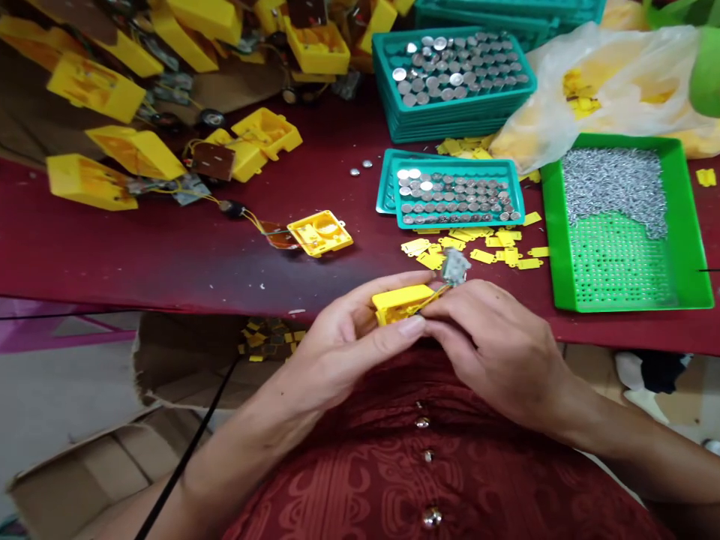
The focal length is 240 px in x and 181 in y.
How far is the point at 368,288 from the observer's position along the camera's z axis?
0.172 m

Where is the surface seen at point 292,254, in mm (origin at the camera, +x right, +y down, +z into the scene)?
(-63, -20, 261)

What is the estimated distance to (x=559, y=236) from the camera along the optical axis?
0.210 m

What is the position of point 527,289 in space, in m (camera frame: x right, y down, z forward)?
(0.178, 0.027, 0.227)

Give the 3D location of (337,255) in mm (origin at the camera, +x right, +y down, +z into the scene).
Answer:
(-21, -20, 256)

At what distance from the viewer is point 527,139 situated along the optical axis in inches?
8.46

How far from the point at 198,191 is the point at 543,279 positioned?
1.200 feet

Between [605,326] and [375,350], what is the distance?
0.269 metres

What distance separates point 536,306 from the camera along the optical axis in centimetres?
22.4

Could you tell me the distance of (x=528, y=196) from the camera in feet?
0.797

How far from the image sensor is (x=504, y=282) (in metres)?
0.231

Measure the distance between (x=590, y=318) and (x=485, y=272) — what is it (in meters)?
0.132

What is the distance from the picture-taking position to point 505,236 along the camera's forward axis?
23.3 cm

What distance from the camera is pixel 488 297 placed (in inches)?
5.25

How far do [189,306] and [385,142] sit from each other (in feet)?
0.971

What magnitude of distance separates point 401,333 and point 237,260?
0.204 m

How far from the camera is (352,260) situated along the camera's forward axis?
0.253 meters

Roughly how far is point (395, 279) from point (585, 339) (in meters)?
0.235
